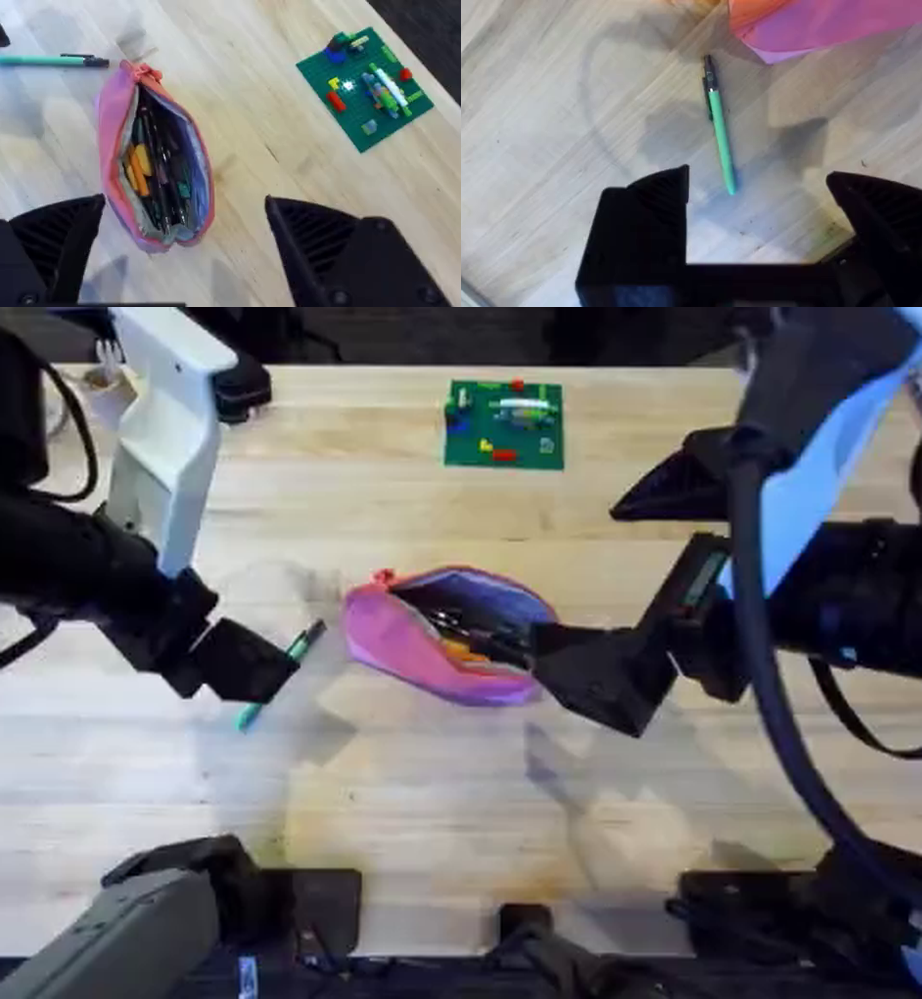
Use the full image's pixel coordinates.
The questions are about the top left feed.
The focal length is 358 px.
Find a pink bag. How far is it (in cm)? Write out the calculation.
Location: (155, 162)
Opposite edges: (137, 63), (168, 247)
Apparent span = √((168 - 137)² + (247 - 63)²) = 187 px
True span ≈ 20.5 cm
Distance = focal length × true span / apparent span = 358 × 20.5 / 187 = 39.2 cm
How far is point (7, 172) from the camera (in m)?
0.423
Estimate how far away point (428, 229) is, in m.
0.486
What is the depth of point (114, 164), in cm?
36.3
